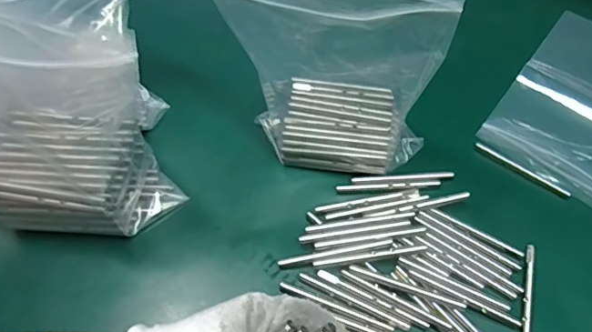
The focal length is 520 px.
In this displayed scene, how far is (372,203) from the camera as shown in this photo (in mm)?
376

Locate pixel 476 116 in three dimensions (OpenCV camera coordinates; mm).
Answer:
(149, -40, 413)

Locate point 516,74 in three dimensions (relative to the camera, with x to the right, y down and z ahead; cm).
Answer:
(19.4, -8.1, 43.7)

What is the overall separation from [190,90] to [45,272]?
17.3 cm

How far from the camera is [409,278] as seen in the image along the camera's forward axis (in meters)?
0.342

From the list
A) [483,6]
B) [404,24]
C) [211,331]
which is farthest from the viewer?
[483,6]

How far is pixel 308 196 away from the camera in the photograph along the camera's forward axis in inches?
15.07

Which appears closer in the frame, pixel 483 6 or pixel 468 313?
pixel 468 313

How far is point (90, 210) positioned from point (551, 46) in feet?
1.343

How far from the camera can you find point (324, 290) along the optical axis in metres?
0.347

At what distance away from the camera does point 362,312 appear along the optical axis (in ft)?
1.103

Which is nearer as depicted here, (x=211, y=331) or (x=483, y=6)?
(x=211, y=331)

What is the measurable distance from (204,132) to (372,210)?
14.9 centimetres

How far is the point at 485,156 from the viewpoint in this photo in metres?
0.395

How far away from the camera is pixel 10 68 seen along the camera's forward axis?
1.168 feet

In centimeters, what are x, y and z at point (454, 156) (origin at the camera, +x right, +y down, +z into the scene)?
(12.4, -0.7, 39.6)

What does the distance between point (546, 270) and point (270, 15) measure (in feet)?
0.832

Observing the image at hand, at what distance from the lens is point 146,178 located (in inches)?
15.05

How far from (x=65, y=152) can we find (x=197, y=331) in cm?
16.0

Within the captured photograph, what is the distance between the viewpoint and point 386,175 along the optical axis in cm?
38.8

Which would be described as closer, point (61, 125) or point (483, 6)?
point (61, 125)

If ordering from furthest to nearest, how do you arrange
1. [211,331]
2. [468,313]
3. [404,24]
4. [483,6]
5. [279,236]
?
1. [483,6]
2. [279,236]
3. [468,313]
4. [404,24]
5. [211,331]

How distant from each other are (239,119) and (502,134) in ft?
0.694
